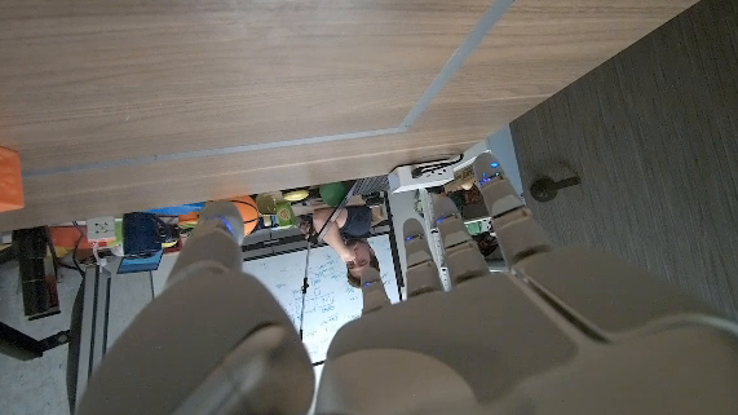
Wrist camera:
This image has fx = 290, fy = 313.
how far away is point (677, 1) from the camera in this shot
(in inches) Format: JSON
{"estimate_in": 11.1}
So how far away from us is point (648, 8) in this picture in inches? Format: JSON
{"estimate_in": 11.1}
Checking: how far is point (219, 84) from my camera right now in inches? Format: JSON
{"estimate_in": 9.9}
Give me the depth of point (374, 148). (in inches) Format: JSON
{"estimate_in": 19.8}
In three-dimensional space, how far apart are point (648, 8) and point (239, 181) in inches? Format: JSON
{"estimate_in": 22.5}
